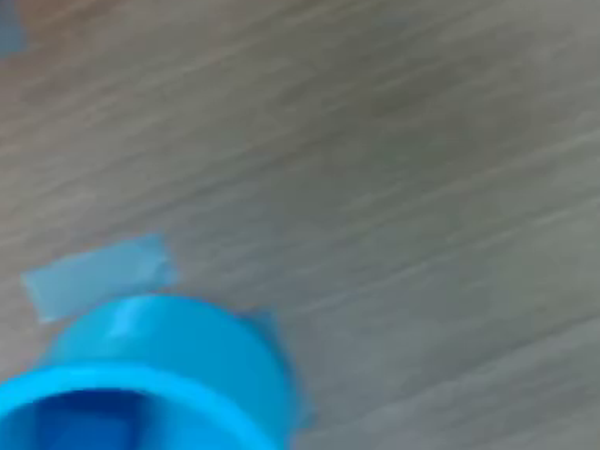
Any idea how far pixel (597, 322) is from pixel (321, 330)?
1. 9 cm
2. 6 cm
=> 1.
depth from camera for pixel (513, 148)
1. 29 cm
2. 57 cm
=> 1.
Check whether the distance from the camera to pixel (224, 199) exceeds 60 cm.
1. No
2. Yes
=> 1.
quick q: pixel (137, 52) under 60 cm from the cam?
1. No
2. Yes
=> 2.
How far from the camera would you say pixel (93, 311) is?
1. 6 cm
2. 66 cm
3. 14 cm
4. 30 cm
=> 4.
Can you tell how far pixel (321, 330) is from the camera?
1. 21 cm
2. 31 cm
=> 2.
